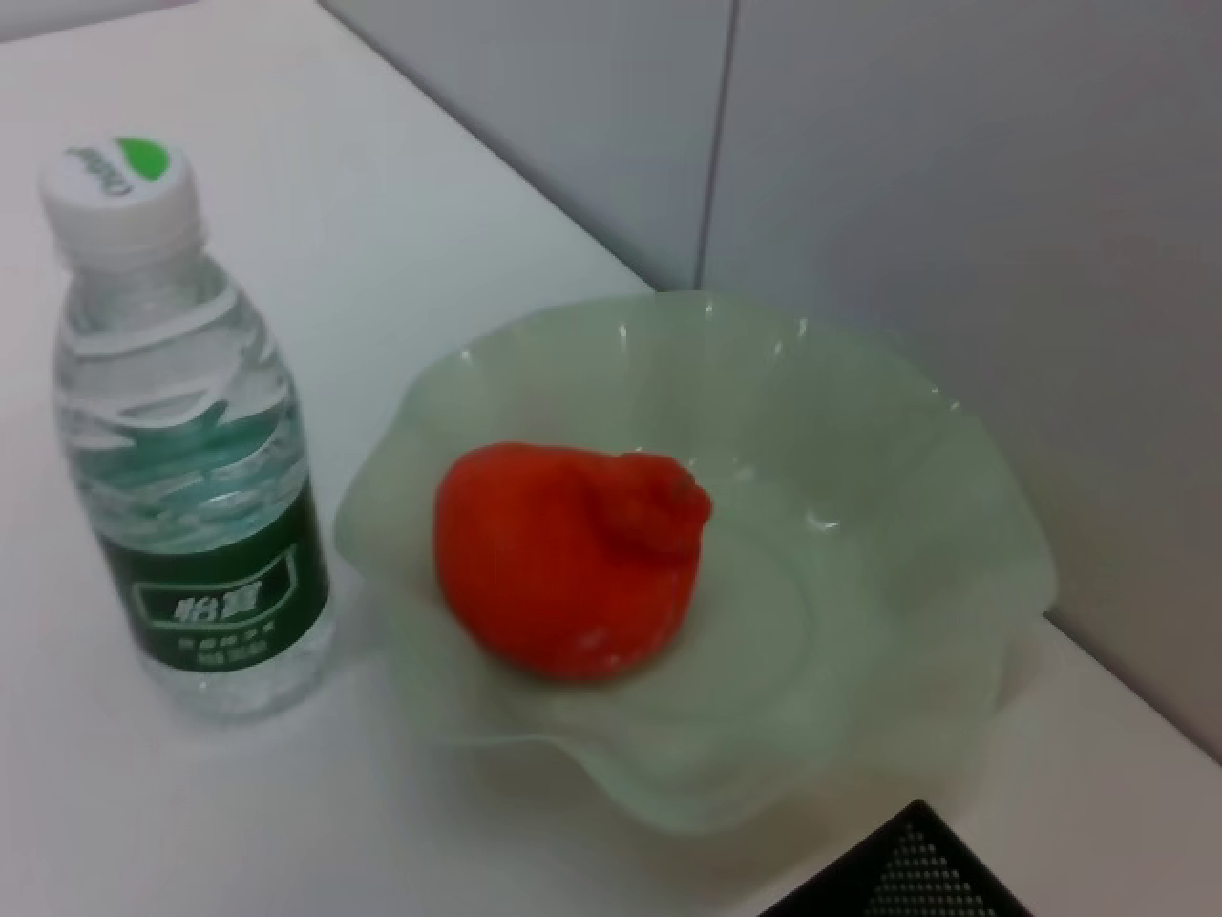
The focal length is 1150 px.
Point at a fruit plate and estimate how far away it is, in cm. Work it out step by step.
Pixel: (917, 575)
Opposite edges: (386, 434), (999, 679)
Span in the image = sqrt((999 - 386)**2 + (679 - 434)**2) = 660 px
True span ~ 20.4 cm
Distance from the camera = focal length * true span / span in the image = 1150 * 20.4 / 660 = 35.5 cm
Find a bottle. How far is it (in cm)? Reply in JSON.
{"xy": [182, 423], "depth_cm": 28.1}
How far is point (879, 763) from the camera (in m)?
0.359
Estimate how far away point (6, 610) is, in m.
0.385
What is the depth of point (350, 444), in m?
0.451
